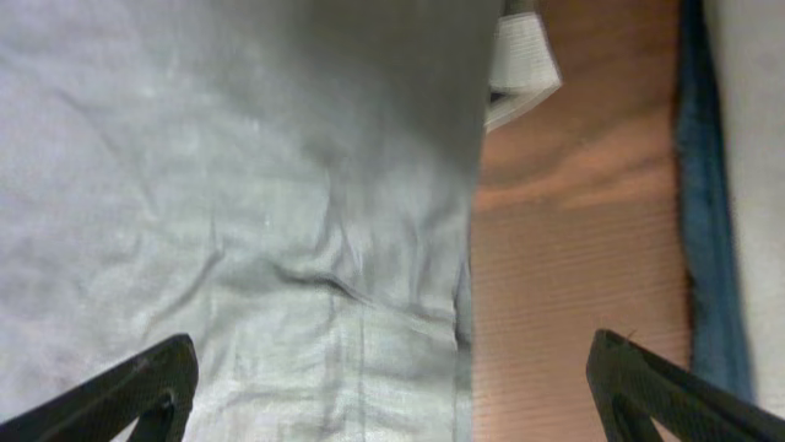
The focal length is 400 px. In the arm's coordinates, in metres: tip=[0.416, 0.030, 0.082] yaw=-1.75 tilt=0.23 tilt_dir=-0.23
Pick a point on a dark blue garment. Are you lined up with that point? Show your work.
Dark blue garment: at (720, 360)
Spot straight below the gripper: (387, 255)
Gap right in the image: about 0.155 m
Gap up in the image: about -0.046 m
Image right, in the arm's axes = (cos(yaw), sin(yaw)) = (cos(-1.75), sin(-1.75)) = (-0.178, -0.984)
Image up, in the arm's axes = (-sin(yaw), cos(yaw)) = (0.984, -0.178)
Move = gap right * image right + gap up * image up = 0.155 * (-0.178, -0.984) + (-0.046) * (0.984, -0.178) = (-0.073, -0.144) m
Target = tip + move = (0.416, 0.030) + (-0.073, -0.144) = (0.343, -0.114) m
Length of the move = sqrt((-0.073)^2 + (-0.144)^2) = 0.161 m
Lined up (within 0.02 m)? 0.161 >= 0.02, so no
